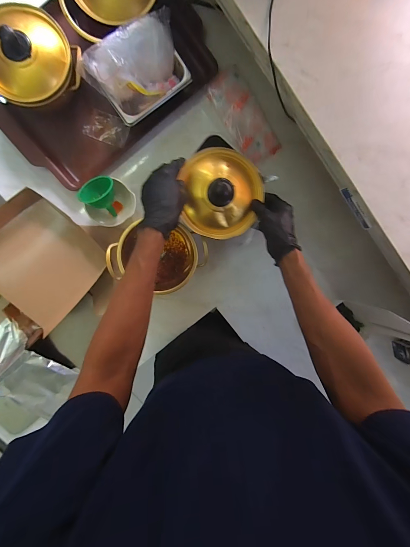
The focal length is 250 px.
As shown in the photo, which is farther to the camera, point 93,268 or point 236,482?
point 93,268

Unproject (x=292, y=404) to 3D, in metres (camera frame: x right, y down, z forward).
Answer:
(0.137, 0.205, 0.403)

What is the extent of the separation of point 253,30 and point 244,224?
12.21 inches

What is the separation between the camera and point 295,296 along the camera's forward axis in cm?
43.4

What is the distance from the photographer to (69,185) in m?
0.578

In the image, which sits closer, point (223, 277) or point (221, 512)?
point (221, 512)

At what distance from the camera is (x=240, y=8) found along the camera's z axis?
382 millimetres

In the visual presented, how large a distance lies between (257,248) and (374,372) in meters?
0.362

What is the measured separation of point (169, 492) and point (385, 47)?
2.490ft

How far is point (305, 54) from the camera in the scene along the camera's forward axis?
1.302 ft

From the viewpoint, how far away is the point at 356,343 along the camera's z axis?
36.8 cm

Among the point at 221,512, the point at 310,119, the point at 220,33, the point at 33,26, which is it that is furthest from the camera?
the point at 220,33

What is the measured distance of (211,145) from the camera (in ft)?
1.638

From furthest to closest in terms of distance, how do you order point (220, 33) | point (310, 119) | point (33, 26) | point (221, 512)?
1. point (220, 33)
2. point (33, 26)
3. point (310, 119)
4. point (221, 512)

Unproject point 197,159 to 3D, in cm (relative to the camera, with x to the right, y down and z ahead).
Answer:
(-1.5, -22.7, 49.9)

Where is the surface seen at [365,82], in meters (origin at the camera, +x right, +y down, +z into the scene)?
(0.267, -0.318, 0.415)

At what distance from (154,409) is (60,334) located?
0.422 meters

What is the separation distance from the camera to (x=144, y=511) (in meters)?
0.340

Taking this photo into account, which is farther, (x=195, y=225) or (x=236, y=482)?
(x=195, y=225)

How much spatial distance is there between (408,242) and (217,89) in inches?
20.22

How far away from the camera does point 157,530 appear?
33.7cm

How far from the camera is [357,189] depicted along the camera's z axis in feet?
1.436

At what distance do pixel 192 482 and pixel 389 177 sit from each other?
1.904 feet
